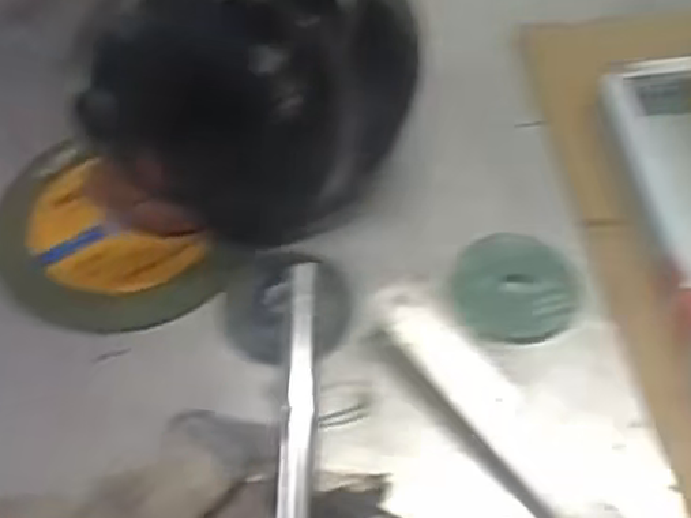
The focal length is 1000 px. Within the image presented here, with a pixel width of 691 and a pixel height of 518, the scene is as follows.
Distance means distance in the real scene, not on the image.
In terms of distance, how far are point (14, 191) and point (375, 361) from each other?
321mm

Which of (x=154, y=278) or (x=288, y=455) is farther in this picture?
(x=154, y=278)

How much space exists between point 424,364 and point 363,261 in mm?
112

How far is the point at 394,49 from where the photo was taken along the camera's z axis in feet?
2.479

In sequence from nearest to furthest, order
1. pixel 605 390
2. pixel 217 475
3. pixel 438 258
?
pixel 217 475 < pixel 605 390 < pixel 438 258

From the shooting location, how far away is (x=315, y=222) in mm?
756

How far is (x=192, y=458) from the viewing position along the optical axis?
597 mm

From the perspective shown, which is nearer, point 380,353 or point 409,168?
point 380,353

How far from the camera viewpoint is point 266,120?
793mm

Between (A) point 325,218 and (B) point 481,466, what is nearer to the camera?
(B) point 481,466

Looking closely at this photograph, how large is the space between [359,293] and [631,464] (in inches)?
8.59

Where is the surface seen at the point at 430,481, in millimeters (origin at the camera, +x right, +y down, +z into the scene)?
(54, 144, 650)

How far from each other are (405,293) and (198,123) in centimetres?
23.2

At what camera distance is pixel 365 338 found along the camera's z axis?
0.708m

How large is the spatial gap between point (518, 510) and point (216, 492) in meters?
0.191

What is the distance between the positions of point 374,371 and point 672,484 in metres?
0.203

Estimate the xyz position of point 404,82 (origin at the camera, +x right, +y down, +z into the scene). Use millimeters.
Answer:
(44, -133, 764)

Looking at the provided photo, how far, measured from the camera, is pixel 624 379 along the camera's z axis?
68.6 cm

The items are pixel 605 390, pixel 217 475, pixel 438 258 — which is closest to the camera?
pixel 217 475

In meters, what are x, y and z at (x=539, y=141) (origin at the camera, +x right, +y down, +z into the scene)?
(0.159, -0.097, 0.841)

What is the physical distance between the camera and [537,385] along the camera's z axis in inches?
25.97

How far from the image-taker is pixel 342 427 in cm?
67.0

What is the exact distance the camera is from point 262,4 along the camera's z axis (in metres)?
0.647
